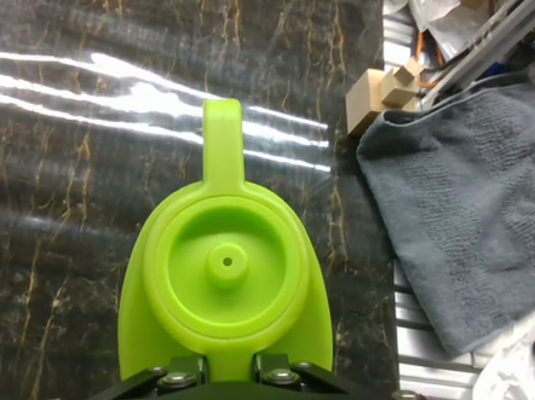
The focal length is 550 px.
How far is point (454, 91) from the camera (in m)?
0.721
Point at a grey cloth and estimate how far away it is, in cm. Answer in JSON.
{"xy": [471, 167], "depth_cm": 71.7}
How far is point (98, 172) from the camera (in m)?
0.585
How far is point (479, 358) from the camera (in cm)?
63.3
